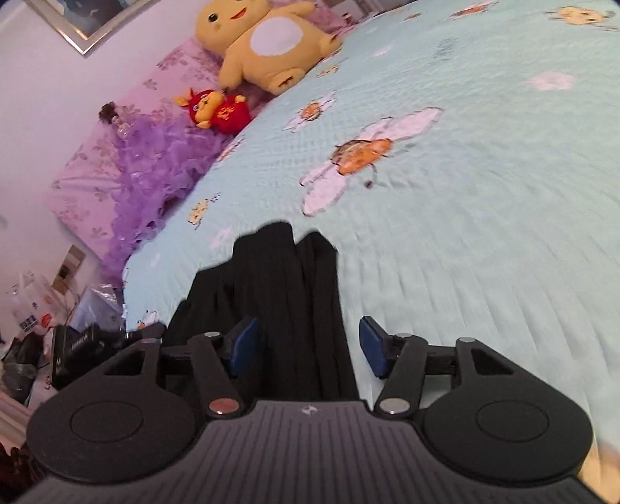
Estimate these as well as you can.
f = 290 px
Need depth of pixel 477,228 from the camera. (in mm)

~165 millimeters.

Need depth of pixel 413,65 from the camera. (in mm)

~391 millimeters.

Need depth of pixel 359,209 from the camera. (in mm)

~260 millimeters.

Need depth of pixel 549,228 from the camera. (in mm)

~127 millimeters.

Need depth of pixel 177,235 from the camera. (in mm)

~668 millimeters.

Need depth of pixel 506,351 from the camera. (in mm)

~110 millimeters.

